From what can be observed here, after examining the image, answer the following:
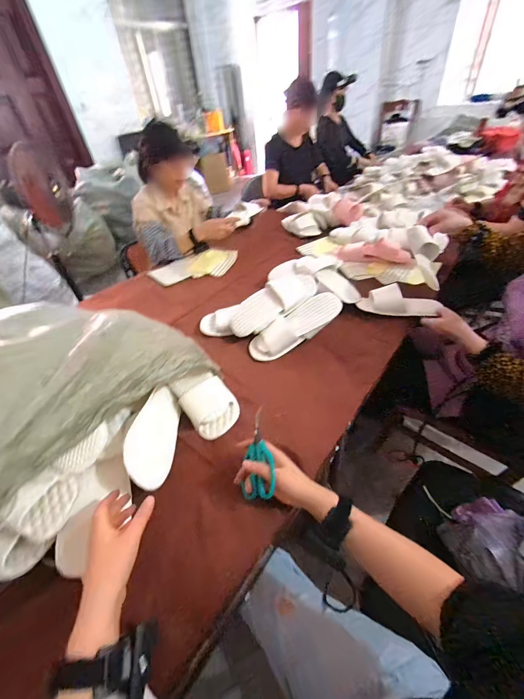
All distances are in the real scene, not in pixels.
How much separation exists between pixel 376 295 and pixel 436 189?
1406 millimetres

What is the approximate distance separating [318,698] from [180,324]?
85.2 cm

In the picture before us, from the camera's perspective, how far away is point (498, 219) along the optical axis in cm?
131.0

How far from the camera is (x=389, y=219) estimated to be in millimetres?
1215

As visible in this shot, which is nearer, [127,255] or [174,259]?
[174,259]

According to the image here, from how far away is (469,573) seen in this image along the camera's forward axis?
1.989 feet

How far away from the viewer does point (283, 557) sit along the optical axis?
2.122 feet

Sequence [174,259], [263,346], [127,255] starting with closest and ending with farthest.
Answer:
1. [263,346]
2. [174,259]
3. [127,255]

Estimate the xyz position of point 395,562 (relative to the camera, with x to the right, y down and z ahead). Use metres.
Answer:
(0.186, 0.297, 0.407)

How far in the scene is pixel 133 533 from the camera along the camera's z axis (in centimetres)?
37.3

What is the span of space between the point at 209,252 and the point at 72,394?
2.594 feet

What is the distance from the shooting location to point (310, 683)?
0.472m

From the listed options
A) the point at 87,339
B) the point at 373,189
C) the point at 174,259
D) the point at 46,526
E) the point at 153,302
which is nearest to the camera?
the point at 46,526

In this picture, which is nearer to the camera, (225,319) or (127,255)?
(225,319)

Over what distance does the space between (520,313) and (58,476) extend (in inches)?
42.37

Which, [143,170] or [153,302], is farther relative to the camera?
[143,170]

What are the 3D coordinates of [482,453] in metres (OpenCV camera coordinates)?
(0.703, 0.331, 0.928)

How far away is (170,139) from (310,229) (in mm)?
664

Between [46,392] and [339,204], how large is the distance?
4.430 feet

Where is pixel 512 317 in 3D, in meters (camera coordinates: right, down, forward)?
(0.665, -0.084, 0.772)

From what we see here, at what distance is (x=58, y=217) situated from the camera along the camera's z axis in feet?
5.919

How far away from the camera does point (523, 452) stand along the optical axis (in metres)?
0.808

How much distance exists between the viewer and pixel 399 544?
41.3 cm
